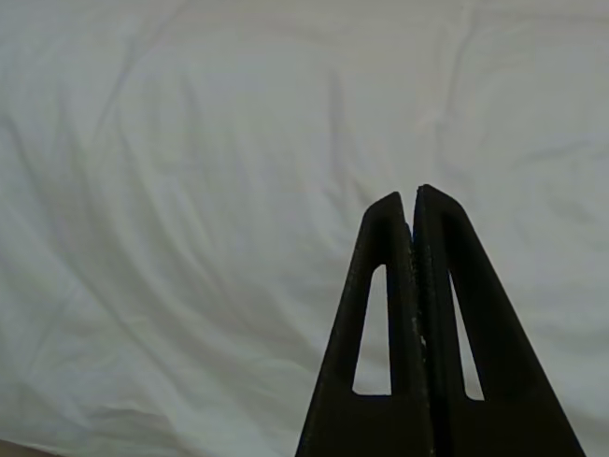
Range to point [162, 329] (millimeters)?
548 millimeters
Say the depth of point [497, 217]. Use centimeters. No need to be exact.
45 centimeters
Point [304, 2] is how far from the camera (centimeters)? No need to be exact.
63 centimeters
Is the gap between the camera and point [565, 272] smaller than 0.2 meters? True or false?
false
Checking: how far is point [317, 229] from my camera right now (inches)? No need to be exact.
19 inches
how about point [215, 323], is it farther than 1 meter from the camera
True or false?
false
